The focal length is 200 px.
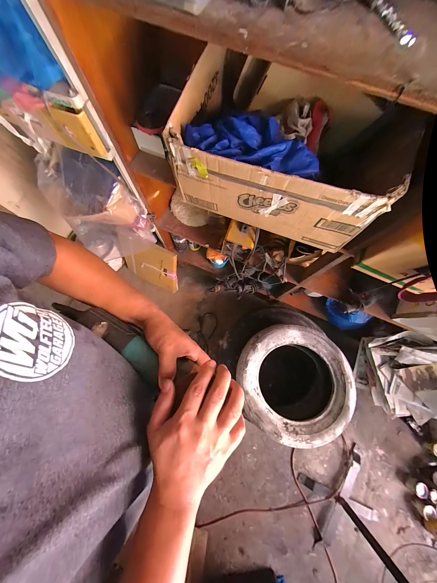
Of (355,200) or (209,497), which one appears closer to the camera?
(355,200)

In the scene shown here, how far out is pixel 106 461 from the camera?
225 millimetres

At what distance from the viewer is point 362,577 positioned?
1.059m

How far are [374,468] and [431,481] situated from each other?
28.6cm

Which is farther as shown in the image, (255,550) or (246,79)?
(255,550)

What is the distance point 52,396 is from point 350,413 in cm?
108.9

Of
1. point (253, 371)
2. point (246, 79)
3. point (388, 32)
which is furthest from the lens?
point (253, 371)

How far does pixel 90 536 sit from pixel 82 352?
172 mm

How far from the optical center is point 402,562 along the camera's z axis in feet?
3.308

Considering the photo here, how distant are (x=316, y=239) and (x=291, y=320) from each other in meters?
0.733

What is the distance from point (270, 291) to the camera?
1.257 m

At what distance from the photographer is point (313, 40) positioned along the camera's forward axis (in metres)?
0.274

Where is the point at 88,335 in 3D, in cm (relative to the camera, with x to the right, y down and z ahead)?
(-17.5, 5.9, 26.8)

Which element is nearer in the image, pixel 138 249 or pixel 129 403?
pixel 129 403

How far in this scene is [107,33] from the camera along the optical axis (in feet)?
1.346

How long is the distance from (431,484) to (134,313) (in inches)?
73.24

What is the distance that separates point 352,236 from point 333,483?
146.6 cm

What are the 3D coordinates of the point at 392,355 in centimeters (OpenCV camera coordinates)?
(88.2, 32.3, 101.3)

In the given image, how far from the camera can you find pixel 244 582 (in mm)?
1058

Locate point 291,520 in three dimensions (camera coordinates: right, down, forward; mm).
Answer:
(424, 1336, 1165)

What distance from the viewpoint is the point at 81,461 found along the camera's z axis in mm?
206

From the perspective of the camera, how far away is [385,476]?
3.886 feet

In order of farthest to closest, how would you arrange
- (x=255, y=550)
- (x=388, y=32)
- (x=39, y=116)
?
(x=255, y=550) > (x=39, y=116) > (x=388, y=32)
